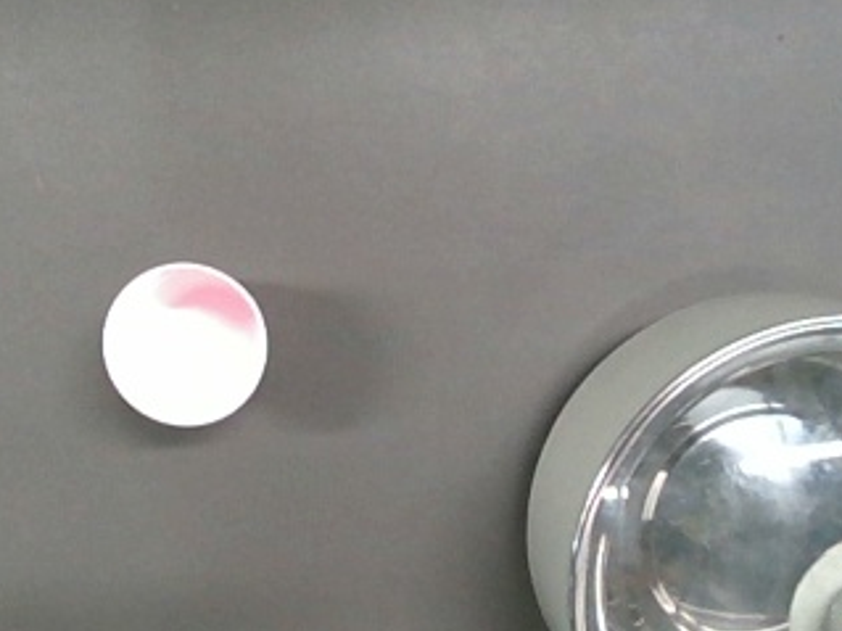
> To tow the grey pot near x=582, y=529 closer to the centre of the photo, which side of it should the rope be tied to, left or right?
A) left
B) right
A)
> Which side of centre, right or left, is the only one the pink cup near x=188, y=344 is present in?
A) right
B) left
B)
